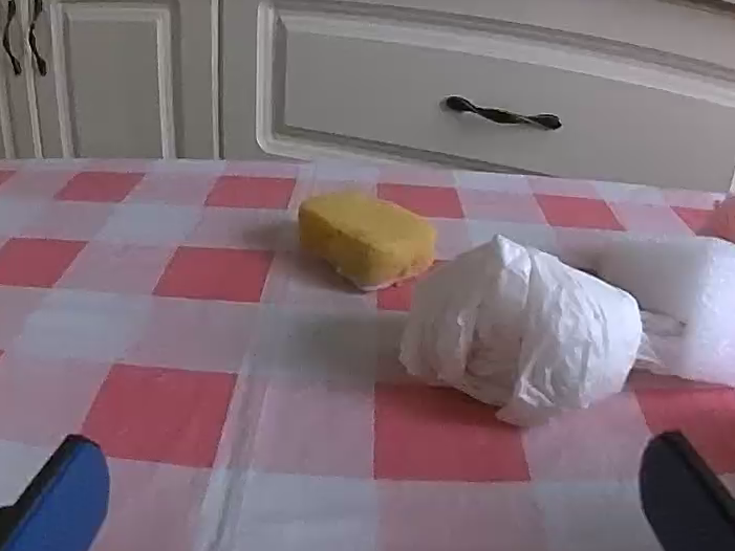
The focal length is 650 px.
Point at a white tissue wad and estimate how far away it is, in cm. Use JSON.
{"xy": [509, 324], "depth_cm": 22.0}
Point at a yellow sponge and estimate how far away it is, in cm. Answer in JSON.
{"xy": [374, 244], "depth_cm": 31.8}
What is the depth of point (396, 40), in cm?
70.7
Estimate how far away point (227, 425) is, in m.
0.241
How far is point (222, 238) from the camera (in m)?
0.379
